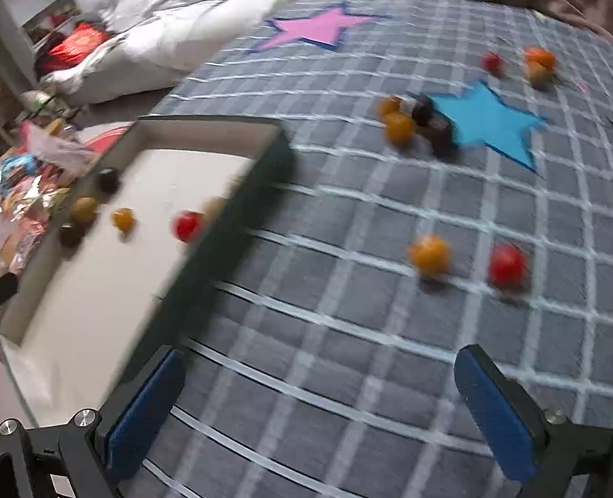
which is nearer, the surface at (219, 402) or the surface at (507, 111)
the surface at (219, 402)
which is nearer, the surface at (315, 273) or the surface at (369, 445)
the surface at (369, 445)
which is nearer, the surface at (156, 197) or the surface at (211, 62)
the surface at (156, 197)
